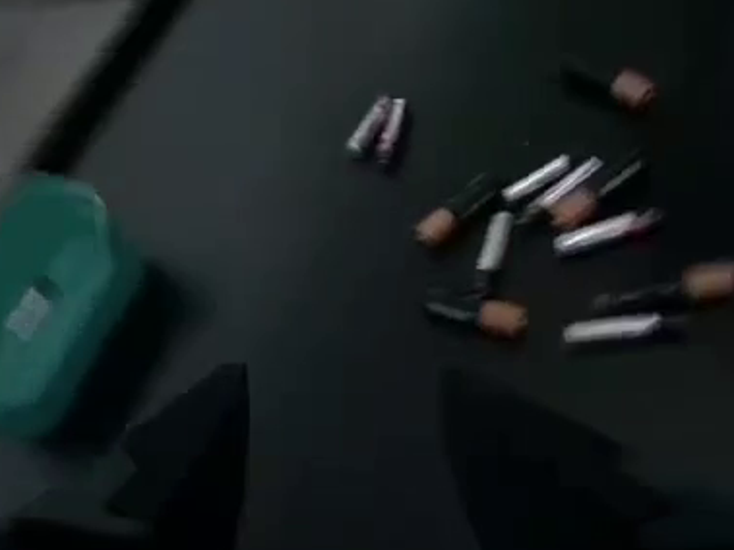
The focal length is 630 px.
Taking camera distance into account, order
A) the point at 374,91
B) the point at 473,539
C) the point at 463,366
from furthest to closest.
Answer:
the point at 374,91, the point at 463,366, the point at 473,539

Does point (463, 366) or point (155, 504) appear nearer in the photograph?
point (155, 504)

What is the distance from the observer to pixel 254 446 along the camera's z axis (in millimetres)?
307

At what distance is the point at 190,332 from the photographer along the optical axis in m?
0.355

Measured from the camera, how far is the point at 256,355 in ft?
1.090

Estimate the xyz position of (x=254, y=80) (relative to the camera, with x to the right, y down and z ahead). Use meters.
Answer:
(-0.082, -0.141, 0.448)

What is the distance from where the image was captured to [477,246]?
320mm

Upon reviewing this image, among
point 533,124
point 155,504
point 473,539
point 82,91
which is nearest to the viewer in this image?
point 155,504

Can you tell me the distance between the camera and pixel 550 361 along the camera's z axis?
11.08 inches

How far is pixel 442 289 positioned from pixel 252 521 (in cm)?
14.1

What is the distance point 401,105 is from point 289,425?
194 mm

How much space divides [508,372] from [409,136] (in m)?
0.155

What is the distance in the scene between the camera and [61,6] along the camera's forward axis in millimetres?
2534

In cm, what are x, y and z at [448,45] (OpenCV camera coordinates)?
(4.8, -14.1, 39.7)

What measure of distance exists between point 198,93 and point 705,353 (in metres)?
0.369

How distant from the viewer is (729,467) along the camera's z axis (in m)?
0.243

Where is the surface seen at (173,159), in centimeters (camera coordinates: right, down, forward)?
(-14.0, -8.3, 43.7)

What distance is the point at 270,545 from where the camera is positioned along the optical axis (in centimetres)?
27.9

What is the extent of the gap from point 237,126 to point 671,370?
0.303m

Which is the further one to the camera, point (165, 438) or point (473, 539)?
point (473, 539)

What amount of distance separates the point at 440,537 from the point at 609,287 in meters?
0.130

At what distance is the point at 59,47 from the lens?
2.349 metres

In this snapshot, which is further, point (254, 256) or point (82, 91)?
point (82, 91)
